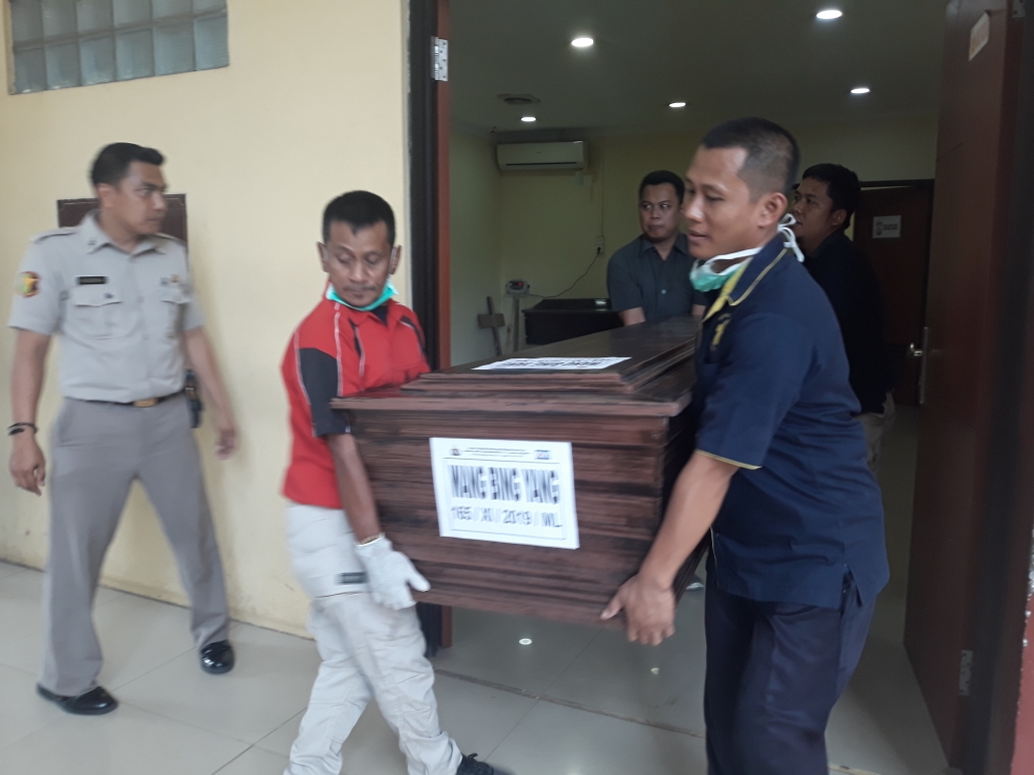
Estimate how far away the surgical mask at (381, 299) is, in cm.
167.0
